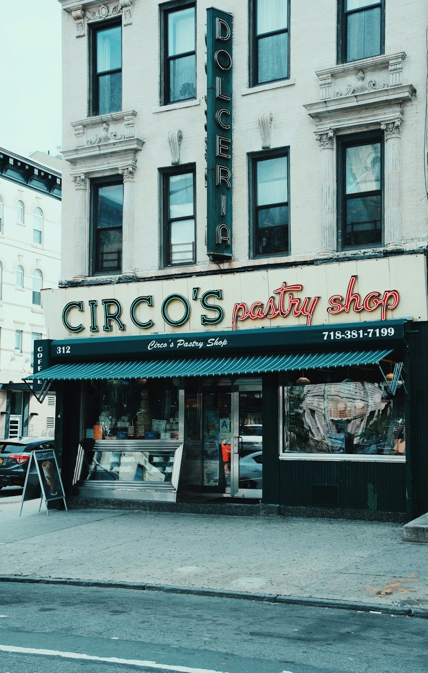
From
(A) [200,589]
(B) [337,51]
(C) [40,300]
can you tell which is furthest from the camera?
(C) [40,300]

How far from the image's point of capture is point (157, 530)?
44.3ft

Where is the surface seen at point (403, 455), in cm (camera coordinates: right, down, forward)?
(331, 208, 1354)

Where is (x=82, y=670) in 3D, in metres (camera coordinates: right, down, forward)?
(-1.01, 2.55, 5.93)

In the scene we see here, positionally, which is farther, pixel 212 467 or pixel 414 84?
pixel 212 467

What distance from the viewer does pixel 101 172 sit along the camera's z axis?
1716 cm

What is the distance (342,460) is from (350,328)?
2.43 m

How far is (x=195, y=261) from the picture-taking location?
1598 cm

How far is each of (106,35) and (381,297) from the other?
9.21 m

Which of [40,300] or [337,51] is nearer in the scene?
[337,51]

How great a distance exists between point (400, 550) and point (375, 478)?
9.38 feet

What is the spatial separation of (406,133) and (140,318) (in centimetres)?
635

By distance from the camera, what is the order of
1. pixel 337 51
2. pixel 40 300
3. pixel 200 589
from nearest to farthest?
pixel 200 589 → pixel 337 51 → pixel 40 300

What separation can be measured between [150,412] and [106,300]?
8.35 feet

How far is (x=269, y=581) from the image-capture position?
30.9 feet

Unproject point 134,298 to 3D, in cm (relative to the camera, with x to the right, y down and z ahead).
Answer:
(-166, -79, 1617)

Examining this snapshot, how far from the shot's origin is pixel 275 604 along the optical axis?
8547mm

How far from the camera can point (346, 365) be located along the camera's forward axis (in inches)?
517

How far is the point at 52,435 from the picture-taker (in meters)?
44.2

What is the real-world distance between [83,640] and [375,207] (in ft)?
32.4

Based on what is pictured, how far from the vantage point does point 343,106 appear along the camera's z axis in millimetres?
14234

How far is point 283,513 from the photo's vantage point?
47.6 feet
